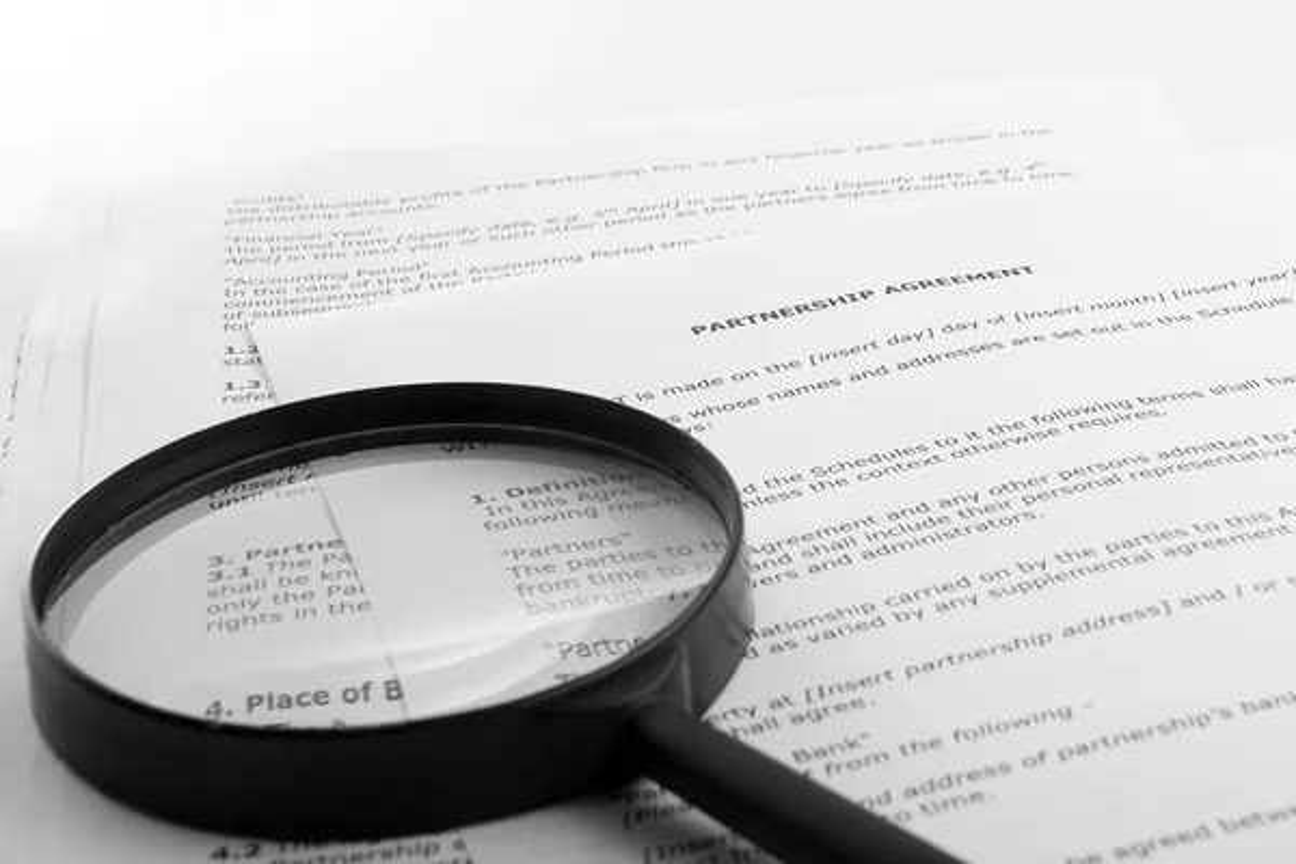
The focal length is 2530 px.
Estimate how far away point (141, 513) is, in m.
0.328
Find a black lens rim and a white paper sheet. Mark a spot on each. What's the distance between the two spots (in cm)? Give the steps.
Black lens rim: pixel (381, 752), depth ≈ 27.8 cm
White paper sheet: pixel (541, 217), depth ≈ 44.0 cm
Gap across the image ≈ 7.4 cm
Depth gap = 44.0 - 27.8 = 16.2 cm
Total distance = √(gap across the image² + depth gap²) = √(7.4² + 16.2²) = 17.8 cm
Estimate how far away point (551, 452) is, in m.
0.338
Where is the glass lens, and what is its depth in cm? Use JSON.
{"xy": [389, 586], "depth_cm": 31.8}
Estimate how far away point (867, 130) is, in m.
0.472
